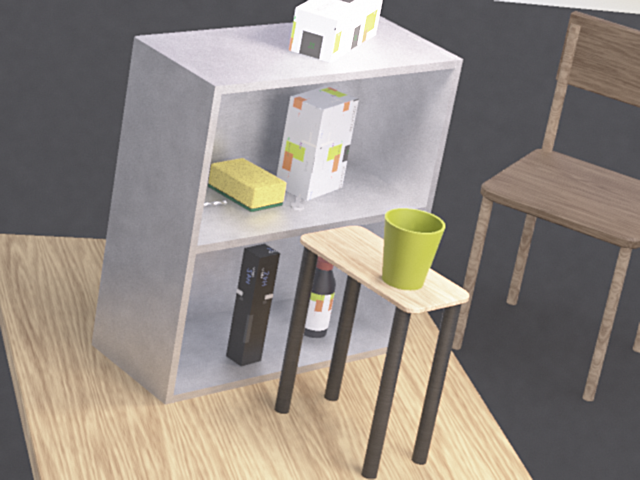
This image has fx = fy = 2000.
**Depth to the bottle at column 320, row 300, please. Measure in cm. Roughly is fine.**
334

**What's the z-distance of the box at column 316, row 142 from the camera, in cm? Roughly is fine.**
319

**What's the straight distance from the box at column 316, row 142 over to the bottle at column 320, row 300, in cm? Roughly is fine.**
30

